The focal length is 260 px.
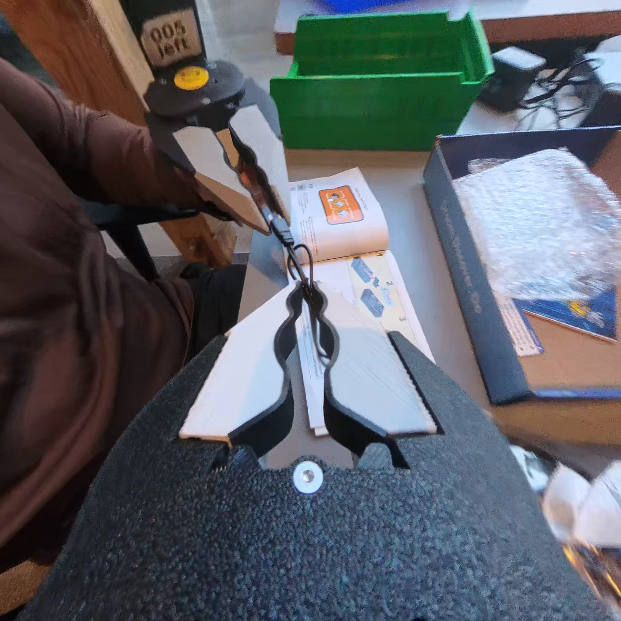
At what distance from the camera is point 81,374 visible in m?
0.257

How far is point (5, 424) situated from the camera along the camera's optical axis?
206 millimetres

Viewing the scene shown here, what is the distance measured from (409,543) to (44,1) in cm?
93.6

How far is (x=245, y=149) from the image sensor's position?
0.182m

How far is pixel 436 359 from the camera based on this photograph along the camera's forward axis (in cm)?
26.4

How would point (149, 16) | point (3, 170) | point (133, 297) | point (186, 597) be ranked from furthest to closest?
1. point (133, 297)
2. point (3, 170)
3. point (149, 16)
4. point (186, 597)

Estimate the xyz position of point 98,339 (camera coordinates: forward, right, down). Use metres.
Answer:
(0.274, -0.223, 0.030)

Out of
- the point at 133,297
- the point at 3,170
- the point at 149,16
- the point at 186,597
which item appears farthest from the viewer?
the point at 133,297

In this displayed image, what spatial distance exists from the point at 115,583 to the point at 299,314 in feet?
0.332

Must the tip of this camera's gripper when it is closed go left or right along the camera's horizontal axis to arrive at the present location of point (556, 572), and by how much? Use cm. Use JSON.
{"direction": "right", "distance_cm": 4.1}

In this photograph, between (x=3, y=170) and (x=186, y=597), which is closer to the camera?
(x=186, y=597)

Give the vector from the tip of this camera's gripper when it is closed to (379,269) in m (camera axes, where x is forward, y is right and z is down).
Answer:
(0.161, 0.084, -0.035)

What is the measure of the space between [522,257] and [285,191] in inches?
9.55

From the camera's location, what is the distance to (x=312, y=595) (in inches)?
1.50

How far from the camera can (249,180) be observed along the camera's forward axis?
226 mm

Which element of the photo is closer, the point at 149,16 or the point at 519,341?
the point at 149,16

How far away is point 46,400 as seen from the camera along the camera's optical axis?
0.231m

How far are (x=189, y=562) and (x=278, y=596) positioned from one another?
0.015 m

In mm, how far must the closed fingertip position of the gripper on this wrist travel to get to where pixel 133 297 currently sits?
293

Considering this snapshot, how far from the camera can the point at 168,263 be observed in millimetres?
1241

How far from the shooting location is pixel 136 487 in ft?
0.175

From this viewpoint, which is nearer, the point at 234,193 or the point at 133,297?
the point at 234,193

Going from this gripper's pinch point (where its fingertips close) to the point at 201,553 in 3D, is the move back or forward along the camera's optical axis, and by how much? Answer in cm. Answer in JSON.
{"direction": "back", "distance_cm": 11.1}

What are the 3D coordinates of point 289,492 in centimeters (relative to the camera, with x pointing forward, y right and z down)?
(4.9, -0.4, 3.4)

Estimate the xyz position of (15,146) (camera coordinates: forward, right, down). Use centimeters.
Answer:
(23.9, -27.1, -15.1)

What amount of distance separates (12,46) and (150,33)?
388.1 cm

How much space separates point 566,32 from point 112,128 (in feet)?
2.504
